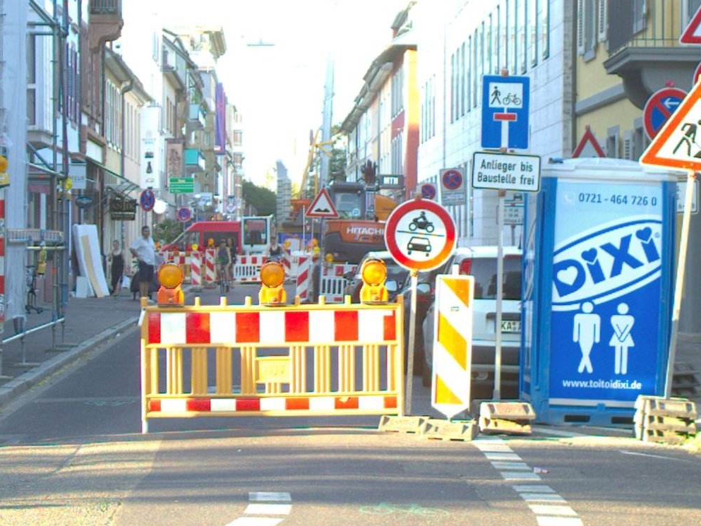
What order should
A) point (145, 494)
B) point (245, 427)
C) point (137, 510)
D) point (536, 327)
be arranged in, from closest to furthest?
point (137, 510)
point (145, 494)
point (245, 427)
point (536, 327)

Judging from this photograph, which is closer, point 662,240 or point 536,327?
point 662,240

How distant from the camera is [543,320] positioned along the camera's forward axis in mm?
21647

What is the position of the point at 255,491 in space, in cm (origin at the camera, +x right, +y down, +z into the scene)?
(-60, 143, 1527)

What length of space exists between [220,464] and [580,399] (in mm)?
4530

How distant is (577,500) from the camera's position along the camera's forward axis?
1532 centimetres

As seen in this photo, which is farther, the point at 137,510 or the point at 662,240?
the point at 662,240

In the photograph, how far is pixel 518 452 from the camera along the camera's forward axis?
60.9 ft

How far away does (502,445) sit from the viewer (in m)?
19.3

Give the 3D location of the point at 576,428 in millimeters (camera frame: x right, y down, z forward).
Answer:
(1928, 1411, 20802)

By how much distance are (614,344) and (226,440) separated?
3.53 meters

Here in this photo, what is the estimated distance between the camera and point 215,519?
1357 centimetres

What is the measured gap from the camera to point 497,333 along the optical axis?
1934 cm

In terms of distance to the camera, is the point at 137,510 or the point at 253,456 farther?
the point at 253,456

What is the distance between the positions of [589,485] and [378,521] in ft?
10.5

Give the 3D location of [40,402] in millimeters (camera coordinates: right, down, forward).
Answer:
(-3199, 1431, 24837)

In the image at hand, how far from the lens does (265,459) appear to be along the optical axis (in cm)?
1753

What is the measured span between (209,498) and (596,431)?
22.3 ft

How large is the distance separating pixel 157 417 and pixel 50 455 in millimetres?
3835

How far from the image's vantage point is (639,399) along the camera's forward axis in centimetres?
2084

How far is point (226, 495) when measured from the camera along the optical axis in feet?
49.2

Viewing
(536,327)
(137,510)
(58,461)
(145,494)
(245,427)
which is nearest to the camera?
(137,510)

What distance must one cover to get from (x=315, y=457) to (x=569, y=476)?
190 cm
